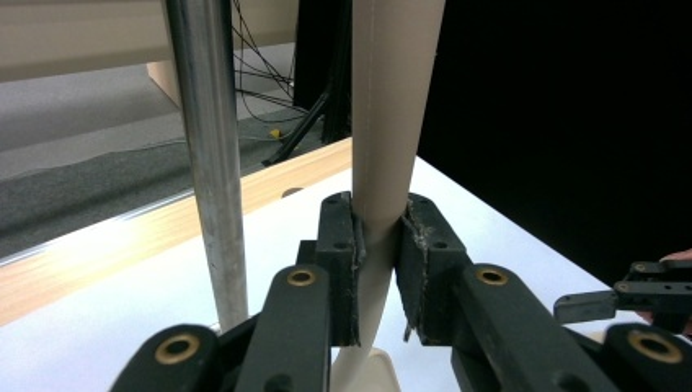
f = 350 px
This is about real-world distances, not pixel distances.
Between point x=193, y=314 and point x=36, y=33, the distance is 1.327 meters.
The z-distance from the camera to point x=322, y=175 is 0.567 meters.
The camera sees point x=193, y=314 at a depth of 0.347 meters.
The direct distance between point x=585, y=203 and point x=110, y=208 works out to 1.559 meters.
The front-to-back separation from point x=36, y=33 back to point x=278, y=25 is 0.491 meters.
Between point x=585, y=203 and point x=110, y=208, the one more in the foreground is point x=585, y=203.
